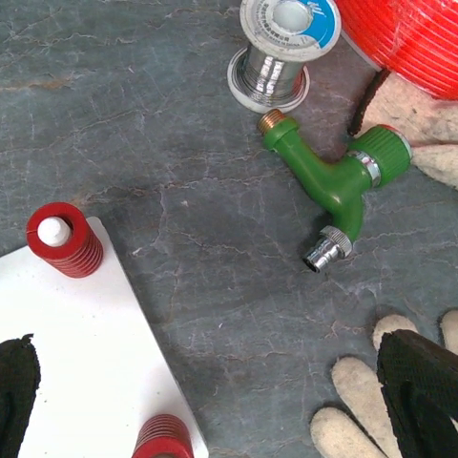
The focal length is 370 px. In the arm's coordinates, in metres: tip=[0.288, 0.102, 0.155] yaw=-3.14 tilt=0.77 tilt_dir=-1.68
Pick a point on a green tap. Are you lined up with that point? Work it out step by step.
Green tap: at (378, 156)
Spot straight below the gripper: (177, 346)
Gap right in the image ≈ 0.127 m
Gap up in the image ≈ 0.118 m
Image right, in the arm's axes = (cos(yaw), sin(yaw)) = (cos(-3.14), sin(-3.14)) = (-1.000, -0.002)
Image up, in the arm's axes = (-sin(yaw), cos(yaw)) = (0.002, -1.000)
Move = gap right × image right + gap up × image up = 0.127 × (-1.000, -0.002) + 0.118 × (0.002, -1.000) = (-0.127, -0.118) m
Goal = tip + move = (0.288, 0.102) + (-0.127, -0.118) = (0.161, -0.016) m
Distance to move = √((-0.127)² + (-0.118)²) = 0.173 m
Lined up (within 0.02 m)? 0.173 ≥ 0.02, so no
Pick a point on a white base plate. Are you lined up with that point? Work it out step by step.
White base plate: at (108, 381)
Spot straight below the gripper: (177, 346)
Gap right in the image ≈ -0.040 m
Gap up in the image ≈ -0.019 m
Image right, in the arm's axes = (cos(yaw), sin(yaw)) = (cos(-3.14), sin(-3.14)) = (-1.000, -0.002)
Image up, in the arm's axes = (-sin(yaw), cos(yaw)) = (0.002, -1.000)
Move = gap right × image right + gap up × image up = -0.040 × (-1.000, -0.002) + (-0.019) × (0.002, -1.000) = (0.040, 0.019) m
Goal = tip + move = (0.288, 0.102) + (0.040, 0.019) = (0.328, 0.121) m
Distance to move = √(0.040² + 0.019²) = 0.044 m
Lined up (within 0.02 m)? 0.044 ≥ 0.02, so no
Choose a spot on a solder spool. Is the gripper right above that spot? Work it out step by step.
Solder spool: at (288, 32)
Spot straight below the gripper: (177, 346)
Gap right in the image ≈ 0.063 m
Gap up in the image ≈ 0.185 m
Image right, in the arm's axes = (cos(yaw), sin(yaw)) = (cos(-3.14), sin(-3.14)) = (-1.000, -0.002)
Image up, in the arm's axes = (-sin(yaw), cos(yaw)) = (0.002, -1.000)
Move = gap right × image right + gap up × image up = 0.063 × (-1.000, -0.002) + 0.185 × (0.002, -1.000) = (-0.063, -0.185) m
Goal = tip + move = (0.288, 0.102) + (-0.063, -0.185) = (0.225, -0.083) m
Distance to move = √((-0.063)² + (-0.185)²) = 0.195 m
Lined up (within 0.02 m)? 0.195 ≥ 0.02, so no
